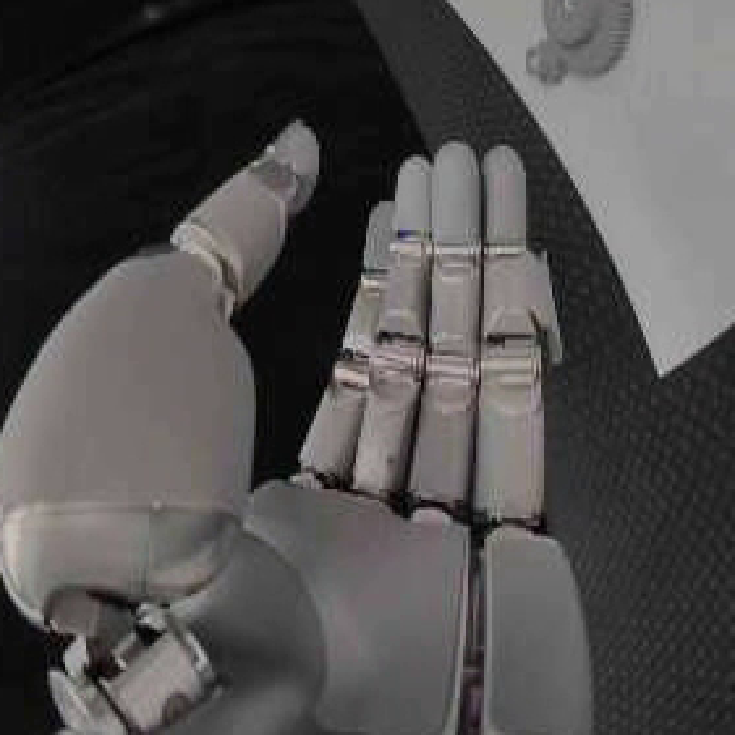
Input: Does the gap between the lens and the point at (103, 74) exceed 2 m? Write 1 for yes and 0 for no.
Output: 0
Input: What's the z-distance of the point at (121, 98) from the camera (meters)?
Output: approximately 0.787 m
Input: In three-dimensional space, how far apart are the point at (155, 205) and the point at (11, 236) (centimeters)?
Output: approximately 50.4 cm
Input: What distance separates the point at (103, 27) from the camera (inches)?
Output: approximately 28.1 in
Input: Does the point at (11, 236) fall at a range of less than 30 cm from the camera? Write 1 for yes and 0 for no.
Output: 0
